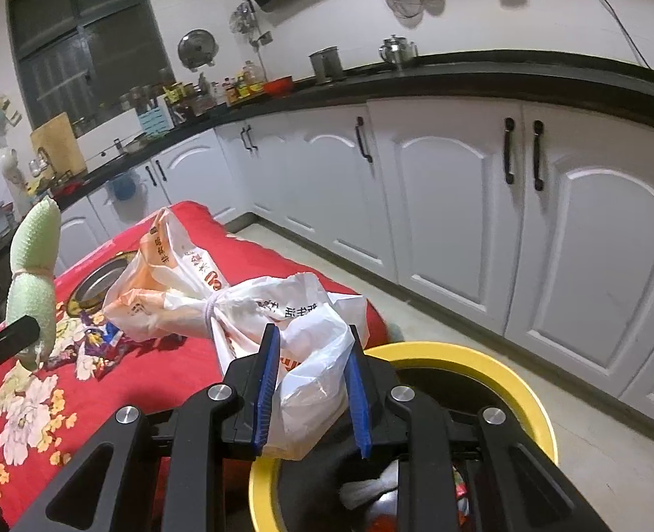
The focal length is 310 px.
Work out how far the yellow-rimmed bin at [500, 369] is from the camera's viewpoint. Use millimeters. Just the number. 251
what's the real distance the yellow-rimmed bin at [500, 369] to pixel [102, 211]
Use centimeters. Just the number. 179
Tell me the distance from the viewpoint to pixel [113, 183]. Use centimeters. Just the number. 130
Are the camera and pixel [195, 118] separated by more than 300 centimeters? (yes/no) No.
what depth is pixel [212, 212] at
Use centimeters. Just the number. 173
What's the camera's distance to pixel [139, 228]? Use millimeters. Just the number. 673
